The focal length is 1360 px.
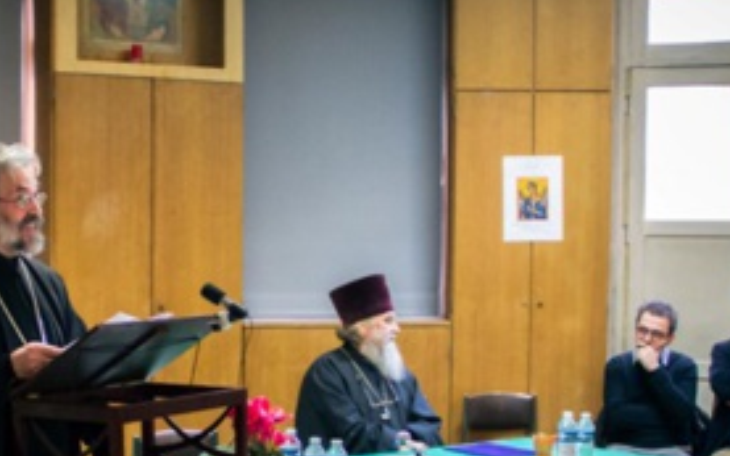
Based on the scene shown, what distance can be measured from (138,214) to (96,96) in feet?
1.92

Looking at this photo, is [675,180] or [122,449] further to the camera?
[675,180]

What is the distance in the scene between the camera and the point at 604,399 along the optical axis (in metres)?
6.77

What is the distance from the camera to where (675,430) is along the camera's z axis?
654cm

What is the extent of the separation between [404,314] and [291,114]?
1.23 metres

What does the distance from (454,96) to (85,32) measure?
77.4 inches

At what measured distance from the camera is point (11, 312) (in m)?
3.45

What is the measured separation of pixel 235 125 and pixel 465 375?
1.77m

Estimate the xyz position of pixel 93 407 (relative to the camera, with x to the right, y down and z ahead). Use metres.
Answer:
(-0.60, 0.39, 2.93)

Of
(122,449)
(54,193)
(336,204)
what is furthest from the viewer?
(336,204)

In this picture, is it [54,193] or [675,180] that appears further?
[675,180]

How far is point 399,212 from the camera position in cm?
737

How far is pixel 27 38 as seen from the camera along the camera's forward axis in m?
6.27

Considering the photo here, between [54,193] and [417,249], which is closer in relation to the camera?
[54,193]

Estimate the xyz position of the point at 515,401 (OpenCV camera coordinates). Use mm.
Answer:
(725, 849, 6707)

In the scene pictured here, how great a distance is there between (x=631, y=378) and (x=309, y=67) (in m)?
2.28

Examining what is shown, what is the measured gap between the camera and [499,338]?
282 inches

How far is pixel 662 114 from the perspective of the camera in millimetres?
7583

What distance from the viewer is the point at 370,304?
530cm

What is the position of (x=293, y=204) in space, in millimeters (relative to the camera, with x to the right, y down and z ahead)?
(-374, -124, 7148)

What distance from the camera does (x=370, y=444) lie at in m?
5.06

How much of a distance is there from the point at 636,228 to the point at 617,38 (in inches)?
40.1

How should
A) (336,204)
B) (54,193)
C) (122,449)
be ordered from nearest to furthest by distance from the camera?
1. (122,449)
2. (54,193)
3. (336,204)
